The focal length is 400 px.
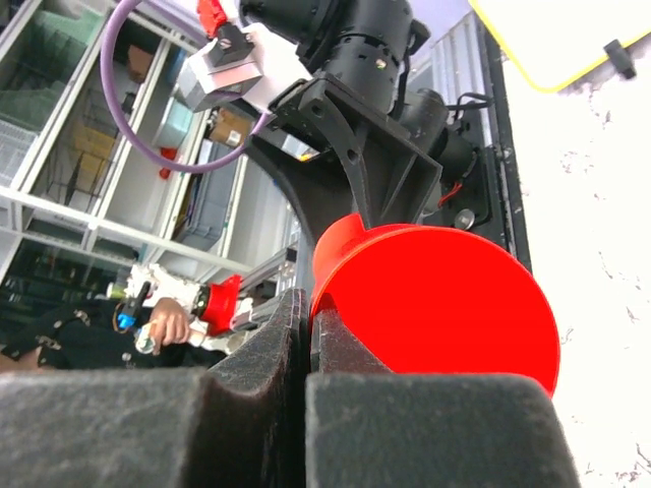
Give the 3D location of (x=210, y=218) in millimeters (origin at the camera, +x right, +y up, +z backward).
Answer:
(-666, 162, -2237)

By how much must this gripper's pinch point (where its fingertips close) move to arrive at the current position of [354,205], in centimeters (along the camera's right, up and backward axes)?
(2.3, 4.7, -11.8)

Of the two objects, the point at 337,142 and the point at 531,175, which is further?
the point at 531,175

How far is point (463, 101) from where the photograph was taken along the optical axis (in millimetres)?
601

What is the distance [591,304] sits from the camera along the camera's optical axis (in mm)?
360

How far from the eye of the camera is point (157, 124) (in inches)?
96.68

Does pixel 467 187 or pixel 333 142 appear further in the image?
pixel 467 187

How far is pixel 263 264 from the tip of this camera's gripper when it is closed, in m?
0.88

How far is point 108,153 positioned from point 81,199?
0.30 metres

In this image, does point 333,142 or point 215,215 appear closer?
point 333,142

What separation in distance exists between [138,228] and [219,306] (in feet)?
4.49

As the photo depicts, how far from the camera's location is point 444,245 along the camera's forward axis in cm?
13.8

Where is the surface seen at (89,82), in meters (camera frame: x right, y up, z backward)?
(-1.383, 0.947, -2.273)

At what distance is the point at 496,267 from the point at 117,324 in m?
1.00

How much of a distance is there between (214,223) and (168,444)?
230.2cm

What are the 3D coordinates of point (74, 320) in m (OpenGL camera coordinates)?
(-0.593, -0.173, -0.921)

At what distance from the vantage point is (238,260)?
225.9cm

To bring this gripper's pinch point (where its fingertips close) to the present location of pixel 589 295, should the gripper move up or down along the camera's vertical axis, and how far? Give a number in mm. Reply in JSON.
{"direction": "down", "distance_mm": 25}

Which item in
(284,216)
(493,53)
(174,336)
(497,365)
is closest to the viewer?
(497,365)

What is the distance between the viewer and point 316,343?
92 millimetres

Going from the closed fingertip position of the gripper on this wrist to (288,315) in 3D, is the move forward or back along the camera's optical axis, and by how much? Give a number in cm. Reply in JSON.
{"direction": "back", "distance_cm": 3.7}

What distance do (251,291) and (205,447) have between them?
106.4cm

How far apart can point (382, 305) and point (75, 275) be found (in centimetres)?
308.8

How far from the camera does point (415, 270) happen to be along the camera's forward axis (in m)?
0.14

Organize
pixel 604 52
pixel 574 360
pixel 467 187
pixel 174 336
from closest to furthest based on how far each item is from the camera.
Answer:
pixel 574 360, pixel 604 52, pixel 467 187, pixel 174 336

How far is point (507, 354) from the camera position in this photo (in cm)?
14.2

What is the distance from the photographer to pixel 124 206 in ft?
7.11
